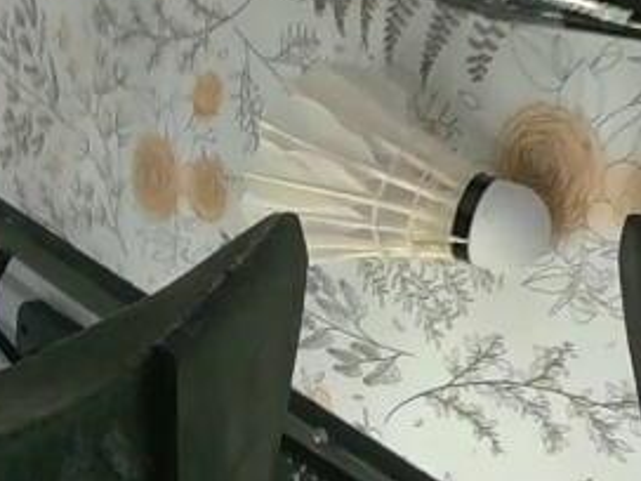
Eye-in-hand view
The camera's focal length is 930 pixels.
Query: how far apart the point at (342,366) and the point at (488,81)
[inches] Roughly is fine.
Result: Approximately 5 inches.
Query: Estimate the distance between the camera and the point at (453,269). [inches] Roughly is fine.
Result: Approximately 12 inches.
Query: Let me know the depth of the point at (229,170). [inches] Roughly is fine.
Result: Approximately 15 inches.
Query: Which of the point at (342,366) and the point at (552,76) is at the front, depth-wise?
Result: The point at (552,76).
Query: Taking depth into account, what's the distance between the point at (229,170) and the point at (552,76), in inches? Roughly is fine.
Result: Approximately 6 inches.
